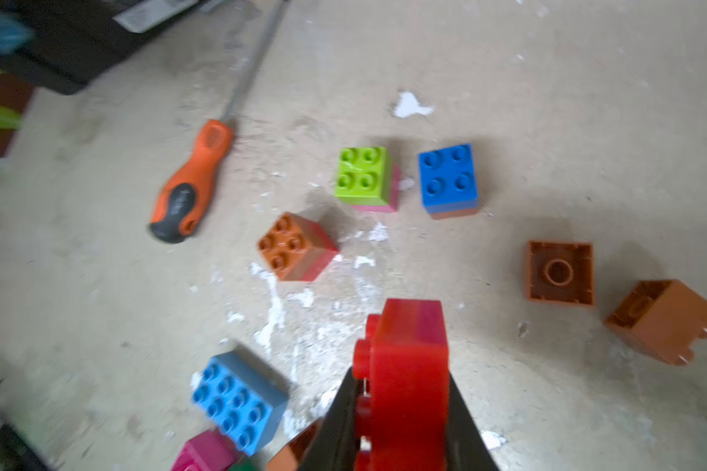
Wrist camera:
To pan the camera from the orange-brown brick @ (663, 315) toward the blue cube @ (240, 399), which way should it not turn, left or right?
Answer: Right.
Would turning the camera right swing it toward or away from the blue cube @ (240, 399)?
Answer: Away from.
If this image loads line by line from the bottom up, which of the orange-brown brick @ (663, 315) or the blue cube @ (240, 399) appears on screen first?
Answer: The blue cube.
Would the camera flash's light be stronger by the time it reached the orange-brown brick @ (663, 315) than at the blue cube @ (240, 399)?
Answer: Yes.
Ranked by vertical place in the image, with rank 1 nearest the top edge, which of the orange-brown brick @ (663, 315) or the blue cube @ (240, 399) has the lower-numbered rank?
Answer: The orange-brown brick.
